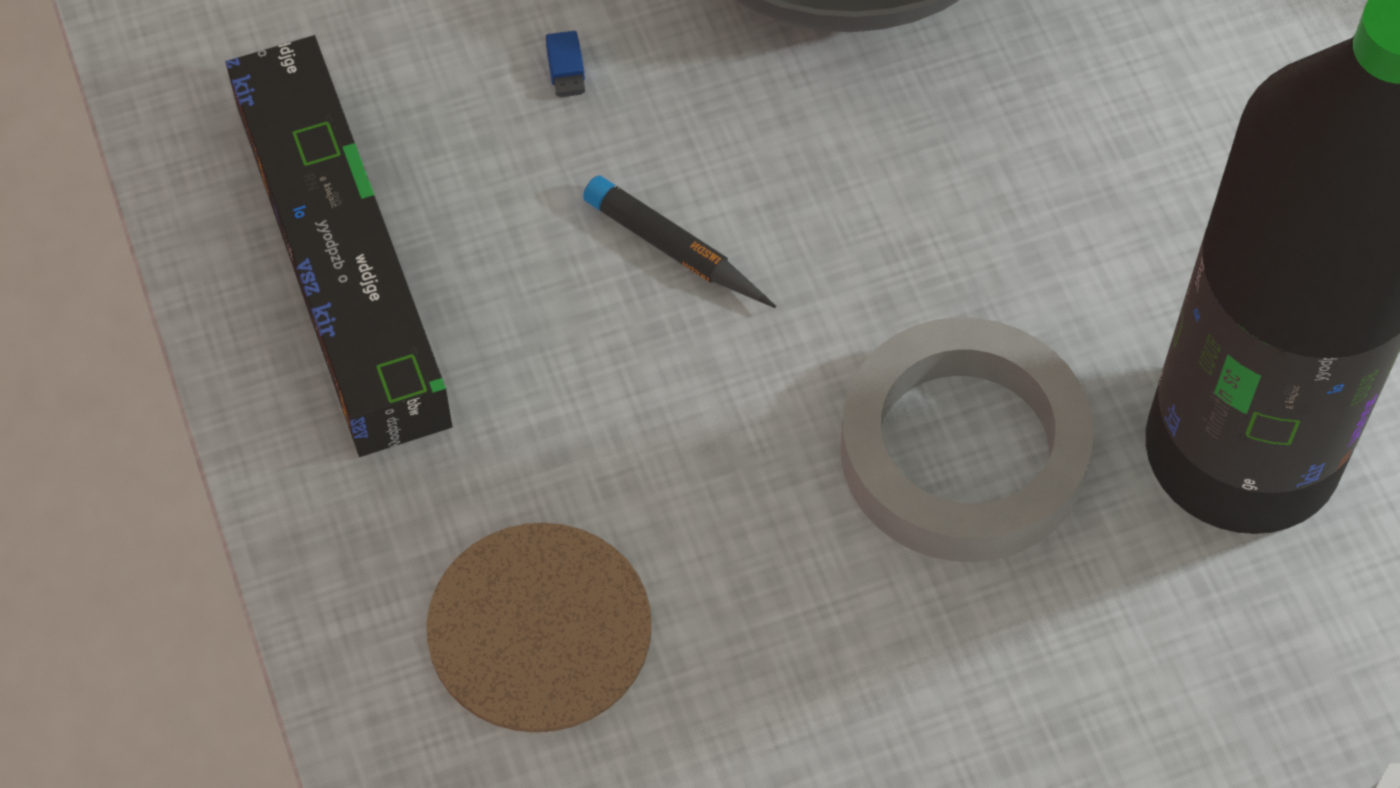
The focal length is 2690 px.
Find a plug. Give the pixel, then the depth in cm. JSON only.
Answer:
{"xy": [565, 63], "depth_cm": 127.9}

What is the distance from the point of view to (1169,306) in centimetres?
122.7

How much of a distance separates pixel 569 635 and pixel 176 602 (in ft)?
3.432

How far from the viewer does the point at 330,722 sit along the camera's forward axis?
1.129m

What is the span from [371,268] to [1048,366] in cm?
30.2

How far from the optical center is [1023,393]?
1199 millimetres

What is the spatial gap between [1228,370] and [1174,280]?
0.553 ft

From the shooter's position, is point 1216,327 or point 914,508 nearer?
point 1216,327

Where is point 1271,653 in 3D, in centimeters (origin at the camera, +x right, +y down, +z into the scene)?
(24.3, 11.0, 114.4)

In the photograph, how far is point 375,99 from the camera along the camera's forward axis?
4.205 ft

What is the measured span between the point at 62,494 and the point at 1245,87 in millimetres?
1198

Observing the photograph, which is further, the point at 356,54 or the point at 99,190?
the point at 99,190

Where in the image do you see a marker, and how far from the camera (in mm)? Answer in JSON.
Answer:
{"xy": [669, 237], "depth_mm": 1229}

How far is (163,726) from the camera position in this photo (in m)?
2.075

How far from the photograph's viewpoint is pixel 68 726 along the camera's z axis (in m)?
2.074

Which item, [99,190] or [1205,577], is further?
[99,190]

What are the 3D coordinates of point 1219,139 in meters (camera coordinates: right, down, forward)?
(0.245, -0.120, 1.271)

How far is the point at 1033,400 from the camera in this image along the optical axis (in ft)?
3.920

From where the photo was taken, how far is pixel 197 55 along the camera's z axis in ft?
4.245
